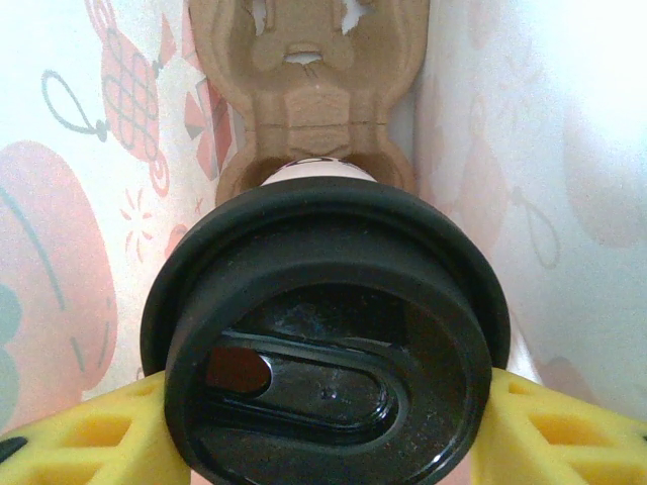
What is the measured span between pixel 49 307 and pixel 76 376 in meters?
0.017

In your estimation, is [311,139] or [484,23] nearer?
[484,23]

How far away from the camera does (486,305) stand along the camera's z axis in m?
0.088

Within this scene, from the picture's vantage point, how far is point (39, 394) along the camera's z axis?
0.239 ft

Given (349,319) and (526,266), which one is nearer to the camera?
(349,319)

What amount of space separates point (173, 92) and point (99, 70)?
0.050 metres

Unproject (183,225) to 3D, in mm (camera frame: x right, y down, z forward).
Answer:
(-55, -8, 153)

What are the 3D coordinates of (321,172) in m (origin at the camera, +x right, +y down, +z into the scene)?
(-0.001, -0.020, 0.107)

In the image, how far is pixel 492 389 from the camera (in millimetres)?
78

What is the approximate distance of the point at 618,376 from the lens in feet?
0.248

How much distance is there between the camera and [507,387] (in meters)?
0.079

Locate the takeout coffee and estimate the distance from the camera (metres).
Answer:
[324,345], 0.076 metres

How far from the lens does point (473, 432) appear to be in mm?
72

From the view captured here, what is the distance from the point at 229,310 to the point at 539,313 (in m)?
0.078

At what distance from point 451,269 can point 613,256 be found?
30 millimetres

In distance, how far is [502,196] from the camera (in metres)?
0.117

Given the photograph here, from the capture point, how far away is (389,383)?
78mm

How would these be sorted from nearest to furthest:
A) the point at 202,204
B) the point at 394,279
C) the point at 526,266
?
1. the point at 394,279
2. the point at 526,266
3. the point at 202,204

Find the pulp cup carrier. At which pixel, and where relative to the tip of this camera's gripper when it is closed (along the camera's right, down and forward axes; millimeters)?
[304,81], offset (-11, -114, 96)
